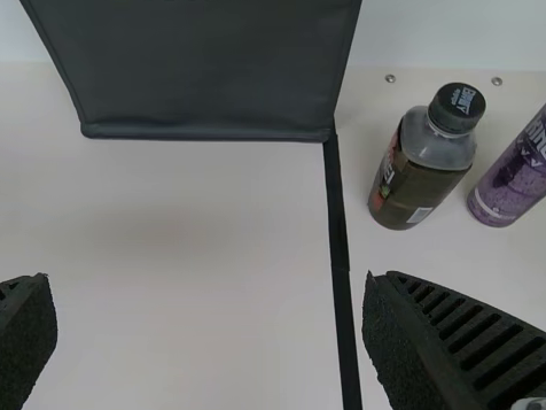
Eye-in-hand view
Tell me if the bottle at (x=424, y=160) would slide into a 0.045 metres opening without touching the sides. No.
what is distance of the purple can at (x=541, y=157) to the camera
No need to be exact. Approx. 0.40 metres.
